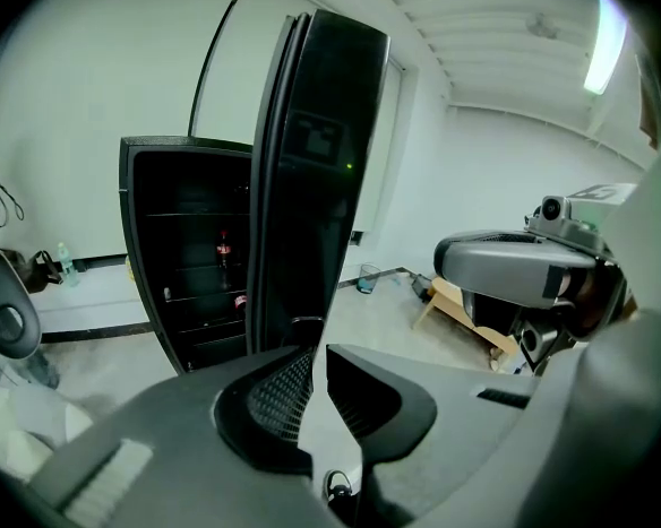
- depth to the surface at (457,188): 1.91 metres
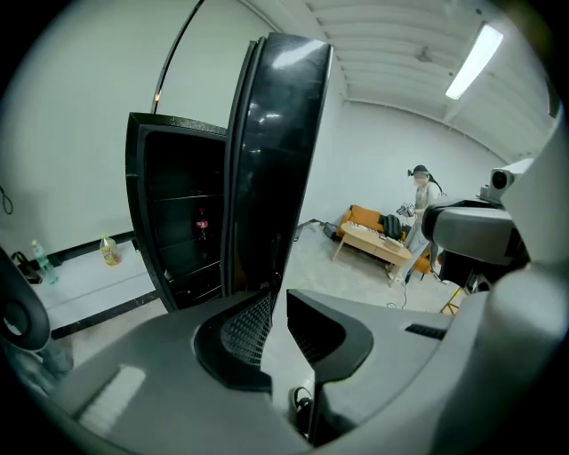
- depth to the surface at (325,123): 1.73 metres
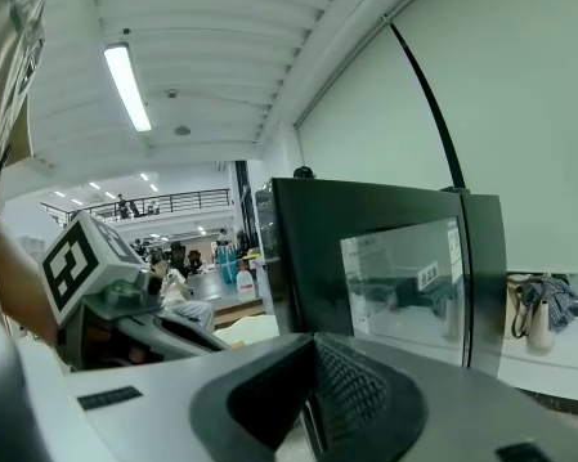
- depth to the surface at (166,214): 7.24 metres
